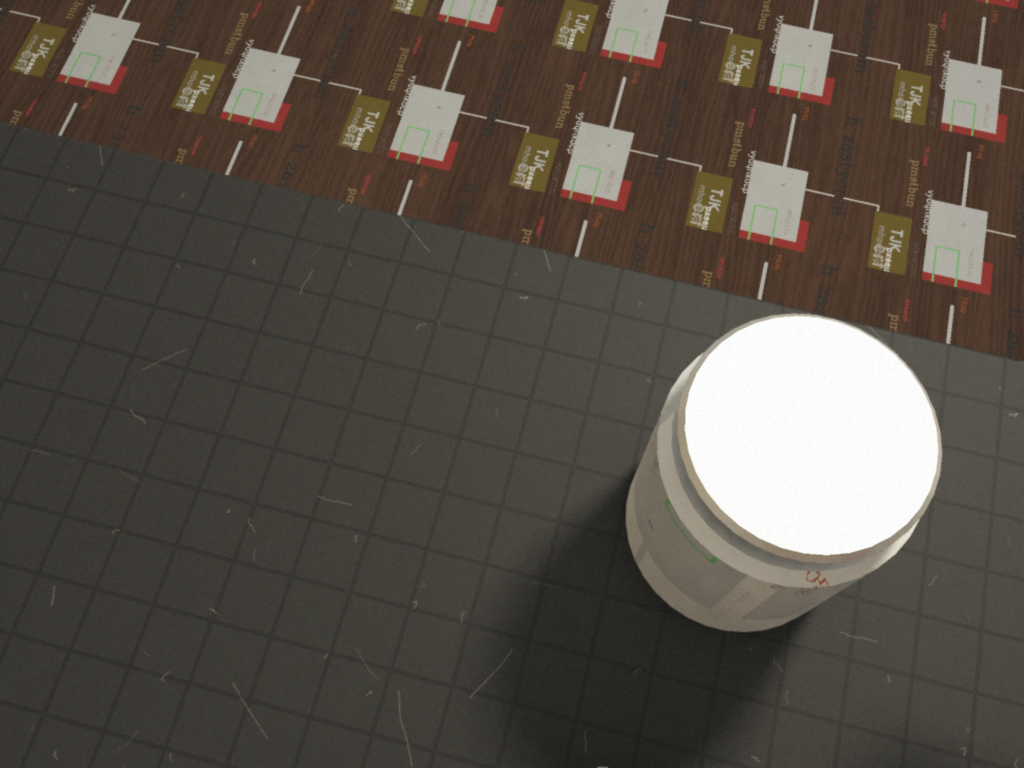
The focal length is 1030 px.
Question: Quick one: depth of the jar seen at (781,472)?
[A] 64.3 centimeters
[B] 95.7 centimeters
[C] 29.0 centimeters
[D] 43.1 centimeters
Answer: C

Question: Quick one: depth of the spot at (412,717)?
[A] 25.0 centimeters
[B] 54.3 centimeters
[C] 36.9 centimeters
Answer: C

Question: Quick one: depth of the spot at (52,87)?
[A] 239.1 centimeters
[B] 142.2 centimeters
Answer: B

